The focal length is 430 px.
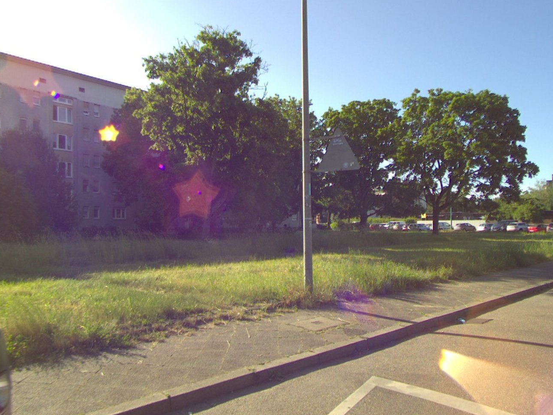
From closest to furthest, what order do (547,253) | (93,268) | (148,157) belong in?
(93,268), (547,253), (148,157)

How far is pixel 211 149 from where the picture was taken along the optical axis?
2455cm

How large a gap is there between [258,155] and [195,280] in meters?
18.2

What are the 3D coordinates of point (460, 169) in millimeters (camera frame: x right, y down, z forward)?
(15849, -3133, 38670)

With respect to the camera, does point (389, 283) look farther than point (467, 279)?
No

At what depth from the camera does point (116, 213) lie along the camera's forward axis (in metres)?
46.1

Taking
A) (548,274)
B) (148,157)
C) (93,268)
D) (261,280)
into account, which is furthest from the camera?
(148,157)

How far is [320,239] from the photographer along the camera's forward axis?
21.1 metres

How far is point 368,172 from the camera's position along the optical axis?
171 feet

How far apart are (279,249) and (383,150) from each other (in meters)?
34.3

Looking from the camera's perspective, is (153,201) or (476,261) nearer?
(476,261)

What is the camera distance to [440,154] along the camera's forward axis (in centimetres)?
4690

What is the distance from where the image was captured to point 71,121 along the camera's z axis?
42.2 metres

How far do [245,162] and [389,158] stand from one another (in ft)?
112

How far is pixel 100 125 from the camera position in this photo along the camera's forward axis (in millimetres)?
44660

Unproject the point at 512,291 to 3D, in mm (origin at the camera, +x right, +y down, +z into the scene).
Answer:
(5013, 1741, 9614)

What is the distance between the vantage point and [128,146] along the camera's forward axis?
35.6 m

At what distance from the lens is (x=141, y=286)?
341 inches

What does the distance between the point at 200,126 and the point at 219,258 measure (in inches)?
358

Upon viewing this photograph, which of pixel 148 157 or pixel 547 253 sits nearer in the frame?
pixel 547 253

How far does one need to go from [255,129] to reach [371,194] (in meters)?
27.8

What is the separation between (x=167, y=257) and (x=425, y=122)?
39080 millimetres

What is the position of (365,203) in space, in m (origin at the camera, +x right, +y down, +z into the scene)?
(10.95, -0.51, 54.42)
